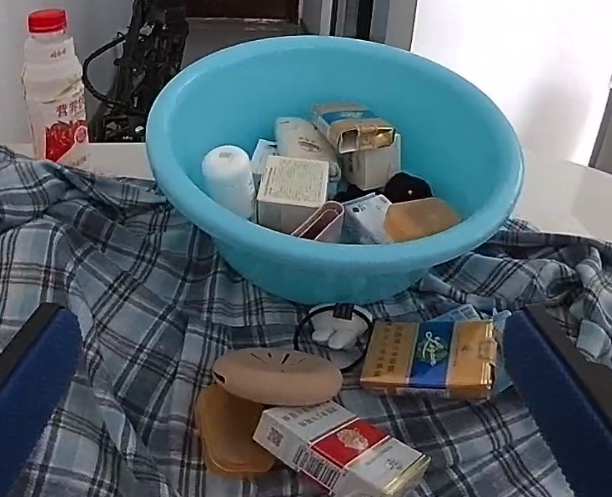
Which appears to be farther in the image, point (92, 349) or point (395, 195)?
point (395, 195)

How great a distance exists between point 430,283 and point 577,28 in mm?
1746

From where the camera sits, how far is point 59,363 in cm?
9.9

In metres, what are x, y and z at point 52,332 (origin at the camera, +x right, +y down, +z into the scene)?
(-0.052, 0.019, 0.097)

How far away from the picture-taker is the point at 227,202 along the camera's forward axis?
1.328 ft

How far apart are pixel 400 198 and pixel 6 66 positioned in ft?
4.109

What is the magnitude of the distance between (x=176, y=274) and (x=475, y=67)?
1.619m

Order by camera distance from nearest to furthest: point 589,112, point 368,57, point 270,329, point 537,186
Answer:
point 270,329 < point 368,57 < point 537,186 < point 589,112

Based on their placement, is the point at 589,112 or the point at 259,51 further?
the point at 589,112

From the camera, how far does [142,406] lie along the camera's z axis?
1.027 ft

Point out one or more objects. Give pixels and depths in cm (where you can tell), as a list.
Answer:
- red-capped bottle (56,97): 44.6 cm
- gold-and-blue pack (431,359): 32.7 cm
- blue basin (335,263): 29.9 cm
- beige round case (281,376): 29.1 cm
- orange disc (231,439): 28.2 cm
- black hair tie (335,330)

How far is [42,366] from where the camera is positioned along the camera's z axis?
0.091m

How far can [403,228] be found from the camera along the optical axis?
39.9 centimetres

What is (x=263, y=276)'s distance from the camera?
1.276ft

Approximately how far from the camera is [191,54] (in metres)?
3.187

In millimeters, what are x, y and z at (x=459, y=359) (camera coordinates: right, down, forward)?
(99, 75, 320)

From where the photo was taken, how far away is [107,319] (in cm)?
33.9

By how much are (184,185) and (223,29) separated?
3.824 m
